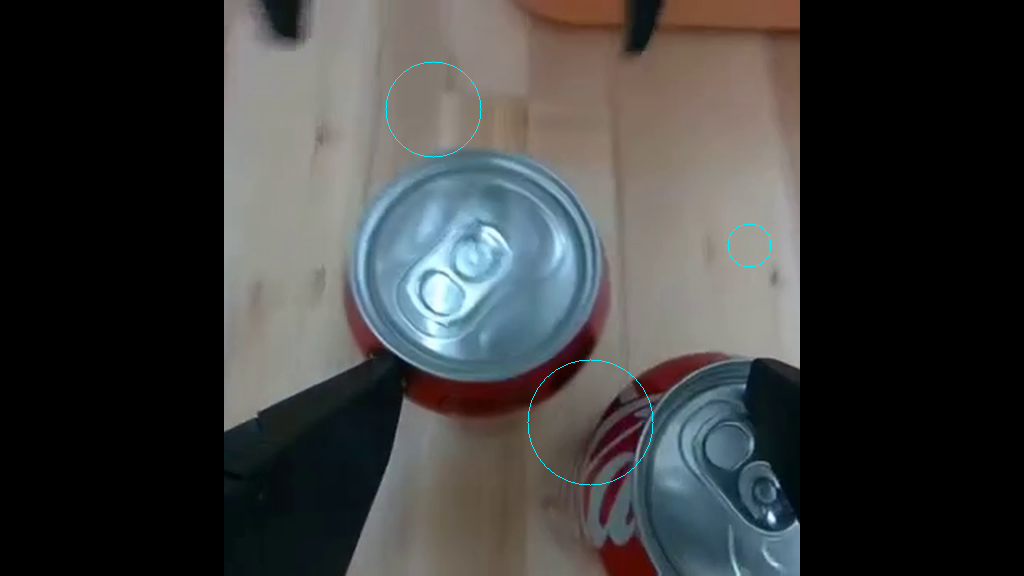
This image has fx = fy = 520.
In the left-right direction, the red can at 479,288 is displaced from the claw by 0.8 in to the left.
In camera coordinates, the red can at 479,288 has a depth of 4.1 in.
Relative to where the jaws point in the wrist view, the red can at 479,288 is 0.8 in up.
